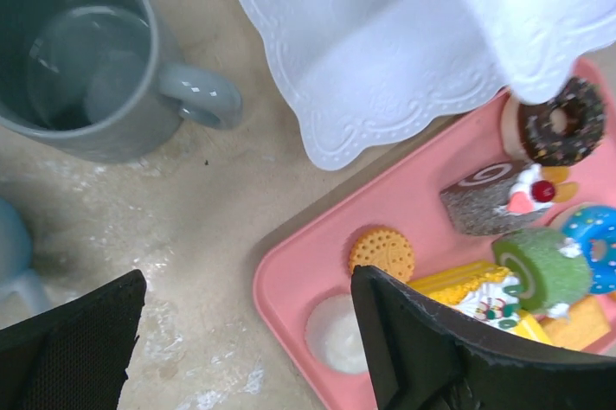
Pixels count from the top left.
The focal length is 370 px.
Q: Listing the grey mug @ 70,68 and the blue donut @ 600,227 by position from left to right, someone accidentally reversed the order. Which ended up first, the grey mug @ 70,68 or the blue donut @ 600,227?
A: The blue donut
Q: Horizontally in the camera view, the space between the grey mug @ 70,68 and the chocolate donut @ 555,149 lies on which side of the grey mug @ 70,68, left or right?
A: Right
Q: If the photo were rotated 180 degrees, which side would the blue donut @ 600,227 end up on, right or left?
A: Left
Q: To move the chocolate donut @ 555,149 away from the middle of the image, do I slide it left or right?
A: Right
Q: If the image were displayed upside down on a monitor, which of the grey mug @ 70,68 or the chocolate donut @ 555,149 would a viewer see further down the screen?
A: The grey mug
